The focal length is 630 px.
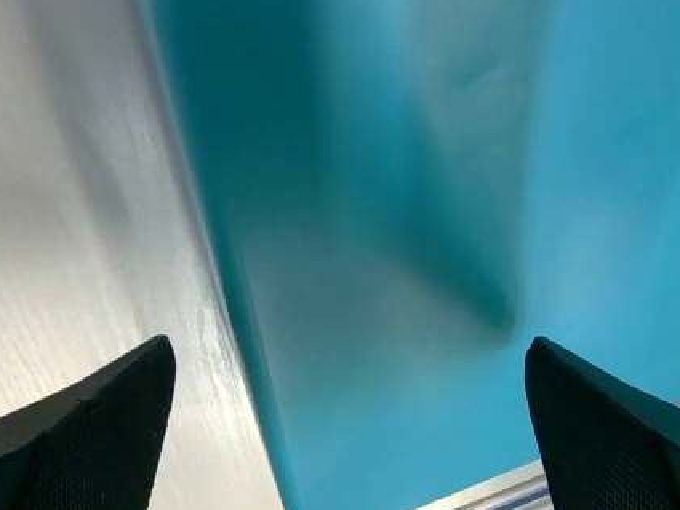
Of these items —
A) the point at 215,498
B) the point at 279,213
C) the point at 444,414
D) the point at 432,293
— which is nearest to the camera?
the point at 279,213

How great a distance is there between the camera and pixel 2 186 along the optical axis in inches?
6.09

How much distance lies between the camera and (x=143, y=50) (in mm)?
147

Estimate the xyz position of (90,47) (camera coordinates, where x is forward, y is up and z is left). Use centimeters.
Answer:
(14.3, 4.6, 5.6)

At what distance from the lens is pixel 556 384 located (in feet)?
0.413

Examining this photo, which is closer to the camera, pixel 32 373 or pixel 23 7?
pixel 23 7

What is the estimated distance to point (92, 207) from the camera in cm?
16.6

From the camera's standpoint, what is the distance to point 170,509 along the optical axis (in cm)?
26.0

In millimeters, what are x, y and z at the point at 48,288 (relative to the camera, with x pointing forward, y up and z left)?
(176, -9, 81)

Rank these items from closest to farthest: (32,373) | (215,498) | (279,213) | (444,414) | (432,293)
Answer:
(279,213) → (432,293) → (444,414) → (32,373) → (215,498)

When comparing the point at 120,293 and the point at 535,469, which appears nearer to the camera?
the point at 120,293

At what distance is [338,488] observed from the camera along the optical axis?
0.177m

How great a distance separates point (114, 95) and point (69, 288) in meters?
0.059

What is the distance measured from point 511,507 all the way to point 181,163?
0.319 meters

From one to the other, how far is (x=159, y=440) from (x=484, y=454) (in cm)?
9.9

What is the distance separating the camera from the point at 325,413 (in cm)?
15.6

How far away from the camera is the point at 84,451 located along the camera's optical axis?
0.328 ft

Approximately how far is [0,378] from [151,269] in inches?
2.24

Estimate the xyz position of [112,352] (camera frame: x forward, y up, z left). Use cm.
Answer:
(19.8, -3.1, 7.1)

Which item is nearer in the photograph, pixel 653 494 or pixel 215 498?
pixel 653 494

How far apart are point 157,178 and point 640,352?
14.8 centimetres

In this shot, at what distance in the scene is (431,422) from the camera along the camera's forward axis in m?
0.170
